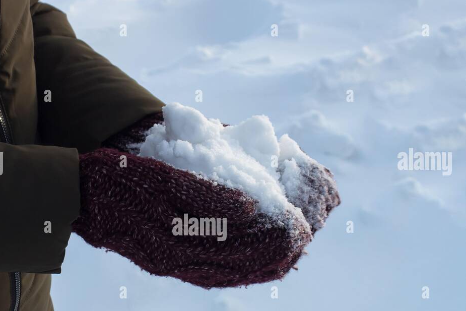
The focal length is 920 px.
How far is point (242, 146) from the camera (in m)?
0.904
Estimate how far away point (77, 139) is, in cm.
94.5
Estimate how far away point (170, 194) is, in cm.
78.8
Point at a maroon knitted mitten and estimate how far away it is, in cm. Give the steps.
Location: (168, 198)
Edges: (81, 190), (295, 261)
Apparent span = √((295 − 81)² + (261 − 190)²) = 225 px
True span ≈ 19.5 cm
Distance = focal length × true span ÷ apparent span = 920 × 19.5 ÷ 225 = 79.7 cm
